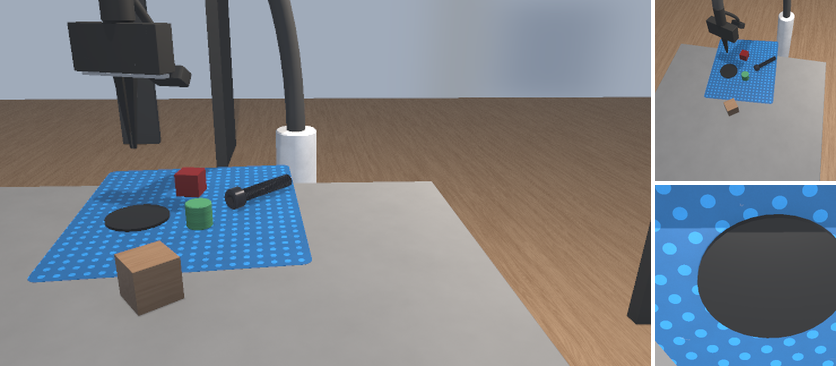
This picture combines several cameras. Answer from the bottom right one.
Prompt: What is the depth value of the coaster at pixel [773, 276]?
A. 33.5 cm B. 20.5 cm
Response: B

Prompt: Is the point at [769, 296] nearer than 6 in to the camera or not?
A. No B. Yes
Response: A

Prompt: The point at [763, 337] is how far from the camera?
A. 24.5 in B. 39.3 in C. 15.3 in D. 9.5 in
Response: D

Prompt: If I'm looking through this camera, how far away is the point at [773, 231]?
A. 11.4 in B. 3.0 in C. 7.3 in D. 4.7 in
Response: C

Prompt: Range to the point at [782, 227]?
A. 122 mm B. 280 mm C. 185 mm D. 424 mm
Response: C

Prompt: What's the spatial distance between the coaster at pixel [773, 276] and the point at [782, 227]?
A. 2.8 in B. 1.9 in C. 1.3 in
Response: C

